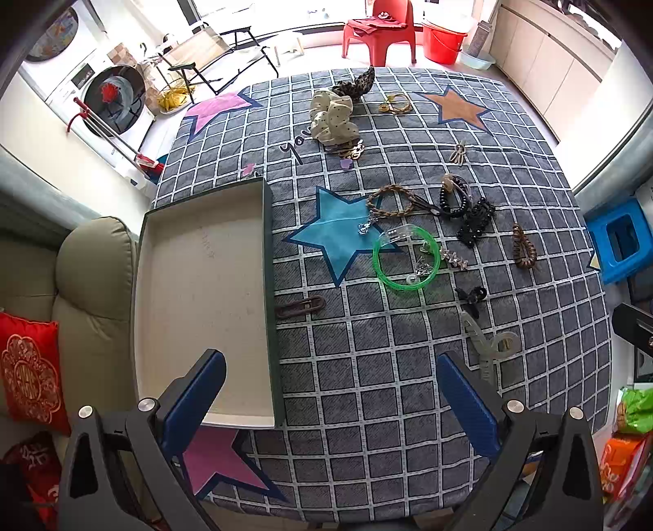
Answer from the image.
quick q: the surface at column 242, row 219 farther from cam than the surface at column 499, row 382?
Yes.
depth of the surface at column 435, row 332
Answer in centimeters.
Its depth is about 26.0 cm.
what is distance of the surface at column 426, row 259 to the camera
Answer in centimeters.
Its depth is about 28.2 cm.
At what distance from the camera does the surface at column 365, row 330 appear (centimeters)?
Looks like 27.0 cm.
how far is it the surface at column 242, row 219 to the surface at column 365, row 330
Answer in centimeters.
Roughly 21.1 cm.
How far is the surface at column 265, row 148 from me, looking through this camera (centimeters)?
I'd estimate 35.3 cm.
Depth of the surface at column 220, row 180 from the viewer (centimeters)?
Approximately 34.6 cm.
